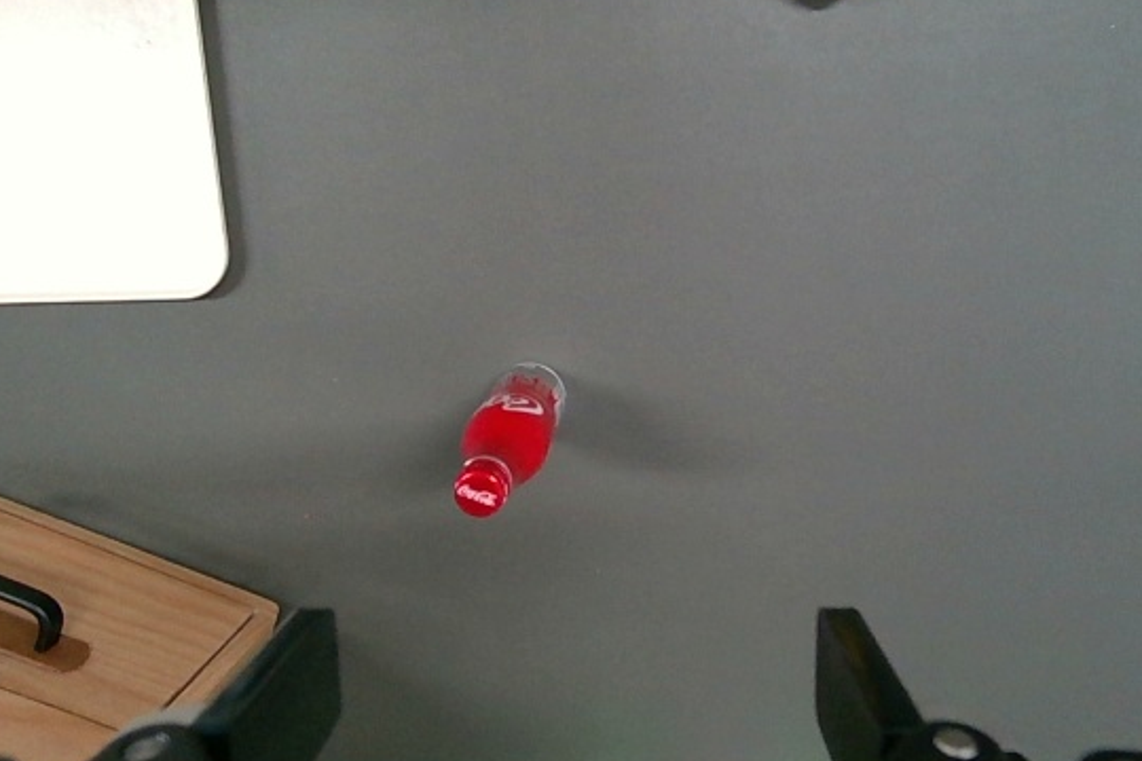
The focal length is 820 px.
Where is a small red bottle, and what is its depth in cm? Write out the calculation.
Pixel: (508, 438)
Edge pixels: (468, 427), (546, 453)
Size in pixels = √((546 − 468)² + (453 − 427)²) = 82 px
Real size ≈ 5.0 cm
Depth = focal length × real size ÷ size in pixels = 820 × 5.0 ÷ 82 = 50.0 cm
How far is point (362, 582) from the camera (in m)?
0.653
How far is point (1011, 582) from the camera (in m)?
0.646
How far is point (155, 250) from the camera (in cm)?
59.6
